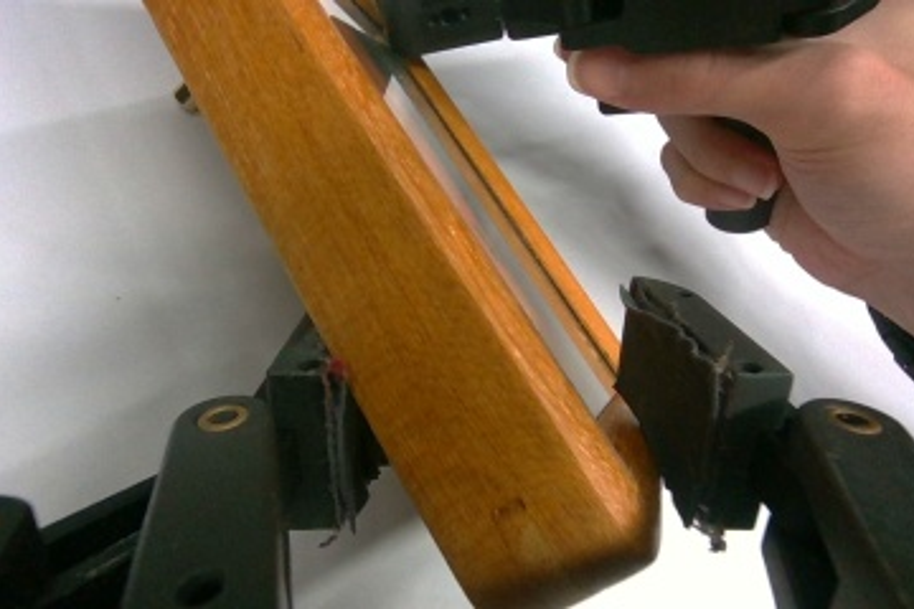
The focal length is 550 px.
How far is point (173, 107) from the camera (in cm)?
16.5
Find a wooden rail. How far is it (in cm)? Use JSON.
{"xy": [422, 293], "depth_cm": 7.5}
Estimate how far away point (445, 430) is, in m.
0.074
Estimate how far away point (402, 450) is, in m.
0.076
